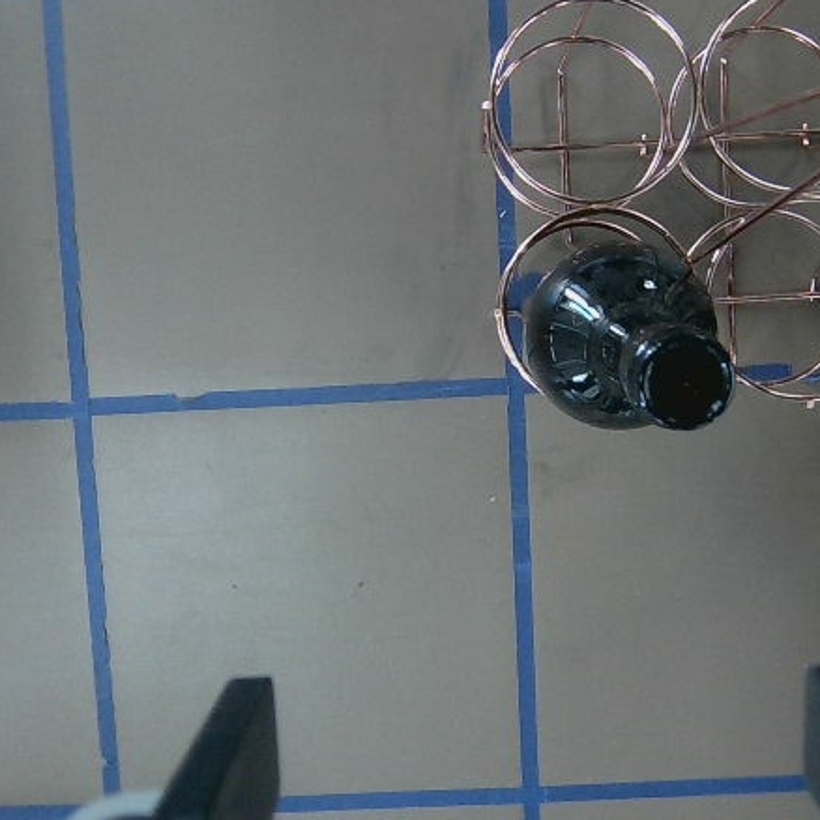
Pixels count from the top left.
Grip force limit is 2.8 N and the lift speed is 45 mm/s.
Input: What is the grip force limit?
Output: 2.8 N
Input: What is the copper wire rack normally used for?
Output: holding bottles
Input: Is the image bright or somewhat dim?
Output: somewhat dim
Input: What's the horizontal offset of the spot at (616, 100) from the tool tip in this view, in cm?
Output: Right 6.7 cm
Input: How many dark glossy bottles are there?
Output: one
